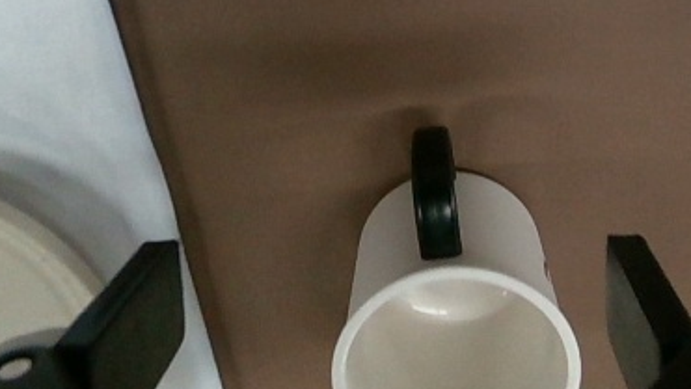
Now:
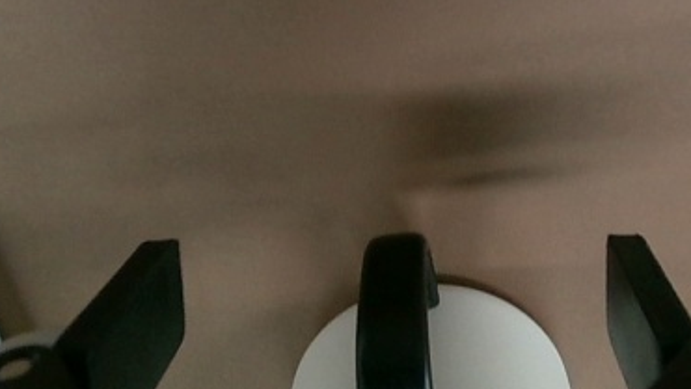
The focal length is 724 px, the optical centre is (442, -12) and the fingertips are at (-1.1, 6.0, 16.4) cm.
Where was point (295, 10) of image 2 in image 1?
out of view
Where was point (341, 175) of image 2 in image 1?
[395, 95]
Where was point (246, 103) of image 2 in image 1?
[333, 43]
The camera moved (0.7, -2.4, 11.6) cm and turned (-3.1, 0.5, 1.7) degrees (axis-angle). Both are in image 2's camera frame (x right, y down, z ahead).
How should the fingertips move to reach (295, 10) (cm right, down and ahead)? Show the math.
Match in image 1: out of view, so can't triangulate
Depth ≈ 19.6 cm
Right of the camera = (x - centre x) · depth / focal length = (295 - 442) · 19.6 / 724 = -4.0 cm
Down from the camera = (y - centre y) · depth / focal length = (10 - (-12)) · 19.6 / 724 = 0.6 cm
Offset = (right, down, depth) - fingertips = (-4.0, 0.6, 19.6) - (-1.1, 6.0, 16.4) = (-2.9, -5.4, 3.2) cm
Would closing now pinch that exact spot? no
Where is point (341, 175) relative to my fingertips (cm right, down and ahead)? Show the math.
Match in image 1: (395, 95)
Lens distortion: small
Corrected for the turn = (395, 95) rotated by (3.1, -0.5, -1.7) degrees = (392, 57)
Shift in y = 57 - 175 = -118 px
Pixels from centre = 57 - (-12) = 69 px
Depth = (focal length · move down - pixels from centre · move ahead) / shift = (724 · (-2.4) - 69 · 11.6) / (-118) = (-1737.6 - 800.4) / (-118) = -2538 / (-118) = 21.5 cm
Right of the camera = (x - centre x) · depth / focal length = (341 - 442) · 21.5 / 724 = -3.0 cm
Down from the camera = (y - centre y) · depth / focal length = (175 - (-12)) · 21.5 / 724 = 5.6 cm
Offset = (right, down, depth) - fingertips = (-3.0, 5.6, 21.5) - (-1.1, 6.0, 16.4) = (-1.9, -0.4, 5.1) cm
Would closing now pinch that exact spot? no
